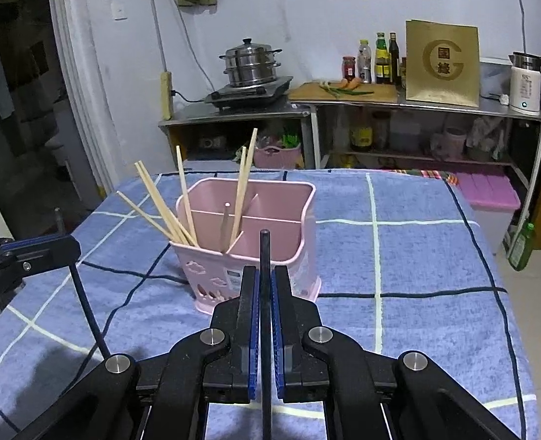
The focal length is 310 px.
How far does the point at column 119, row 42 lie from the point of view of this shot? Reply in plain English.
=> Depth: 1.041 m.
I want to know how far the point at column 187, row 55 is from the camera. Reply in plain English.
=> The depth is 1.444 m.
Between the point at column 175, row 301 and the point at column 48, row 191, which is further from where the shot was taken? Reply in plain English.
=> The point at column 48, row 191 is further.
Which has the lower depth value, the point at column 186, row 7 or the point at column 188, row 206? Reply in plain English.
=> The nearer one is the point at column 188, row 206.
